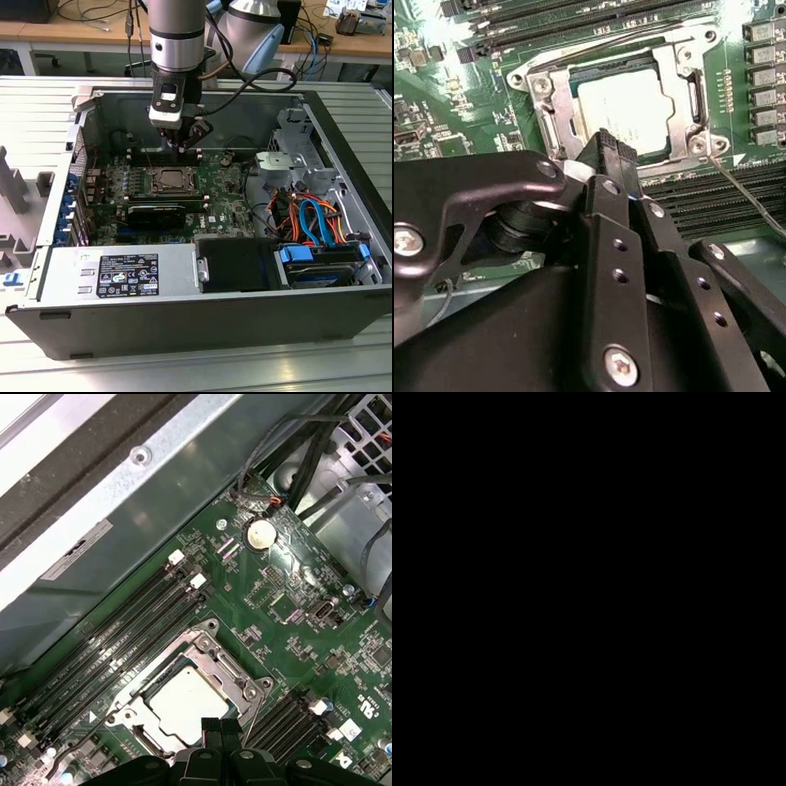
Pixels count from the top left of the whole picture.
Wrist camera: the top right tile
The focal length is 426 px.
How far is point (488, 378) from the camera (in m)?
0.063
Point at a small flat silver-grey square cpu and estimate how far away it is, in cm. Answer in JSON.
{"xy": [623, 103], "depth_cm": 20.4}
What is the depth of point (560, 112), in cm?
20.9
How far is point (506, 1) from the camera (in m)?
0.190
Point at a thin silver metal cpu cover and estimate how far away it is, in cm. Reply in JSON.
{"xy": [558, 118], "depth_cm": 21.0}
